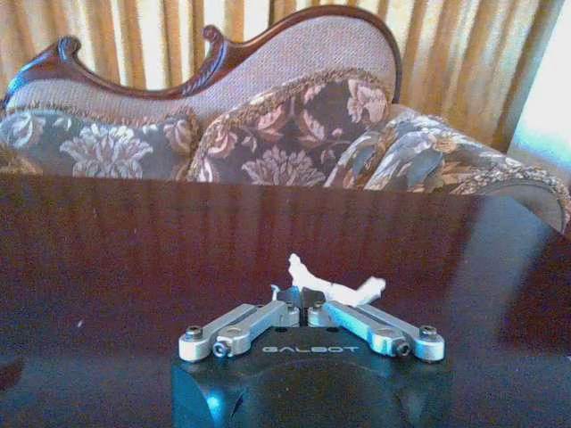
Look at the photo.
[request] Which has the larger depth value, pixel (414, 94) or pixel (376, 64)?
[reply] pixel (414, 94)
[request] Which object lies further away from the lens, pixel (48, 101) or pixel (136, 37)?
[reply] pixel (136, 37)
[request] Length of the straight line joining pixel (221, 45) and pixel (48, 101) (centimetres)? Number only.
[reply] 72
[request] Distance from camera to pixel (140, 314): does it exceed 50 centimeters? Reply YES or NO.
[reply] NO
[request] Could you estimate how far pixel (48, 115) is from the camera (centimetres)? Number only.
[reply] 125
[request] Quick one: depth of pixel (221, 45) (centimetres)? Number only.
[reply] 143
